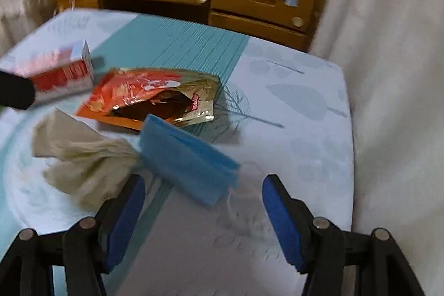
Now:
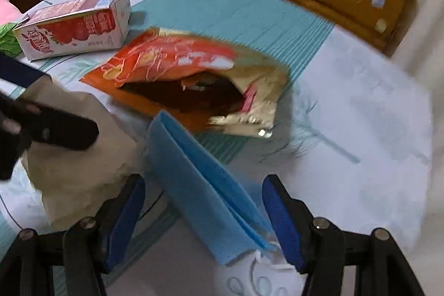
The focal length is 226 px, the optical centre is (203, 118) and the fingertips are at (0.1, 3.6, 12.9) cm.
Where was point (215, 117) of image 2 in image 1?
[177, 118]
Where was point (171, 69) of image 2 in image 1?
[142, 94]
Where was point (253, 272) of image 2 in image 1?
[232, 205]
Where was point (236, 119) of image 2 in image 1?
[190, 116]
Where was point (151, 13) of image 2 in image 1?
[107, 57]
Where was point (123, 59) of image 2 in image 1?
[100, 95]
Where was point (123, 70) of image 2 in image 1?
[105, 102]
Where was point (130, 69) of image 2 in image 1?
[110, 100]
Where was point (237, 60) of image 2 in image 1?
[182, 79]
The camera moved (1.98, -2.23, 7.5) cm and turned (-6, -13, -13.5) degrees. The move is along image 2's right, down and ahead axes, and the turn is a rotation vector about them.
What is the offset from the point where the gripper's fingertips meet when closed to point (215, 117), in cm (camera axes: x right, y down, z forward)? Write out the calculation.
In image 1: (177, 118)
Lens distortion: small
With the camera's turn undone = (177, 118) rotated by (6, 13, 13.5) degrees = (232, 94)
Disparity in y = 94 - 117 = -23 px
Pixels from centre = 94 - 118 = -24 px
Depth = (focal length × move down - pixels from centre × move ahead) / disparity = (226 × (-2.23) - (-24) × 7.5) / (-23) = (-503.98 - (-180)) / (-23) = -323.98 / (-23) = 14.1 cm
Right of the camera = (x - centre x) × depth / focal length = (215 - 203) × 14.1 / 226 = 0.7 cm
Down from the camera = (y - centre y) × depth / focal length = (117 - 118) × 14.1 / 226 = -0.1 cm
Offset = (right, down, depth) - fingertips = (0.7, -0.1, 14.1) - (0.1, 3.6, 12.9) = (0.6, -3.7, 1.2) cm
Would closing now pinch that exact spot? no
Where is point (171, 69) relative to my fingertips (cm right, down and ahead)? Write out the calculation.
In image 1: (142, 94)
Lens distortion: too large to triangulate
Depth ≈ 14.7 cm
Right of the camera = (x - centre x) × depth / focal length = (171 - 203) × 14.7 / 226 = -2.1 cm
Down from the camera = (y - centre y) × depth / focal length = (69 - 118) × 14.7 / 226 = -3.2 cm
Offset = (right, down, depth) - fingertips = (-2.1, -3.2, 14.7) - (0.1, 3.6, 12.9) = (-2.2, -6.8, 1.8) cm
Would closing now pinch that exact spot? no
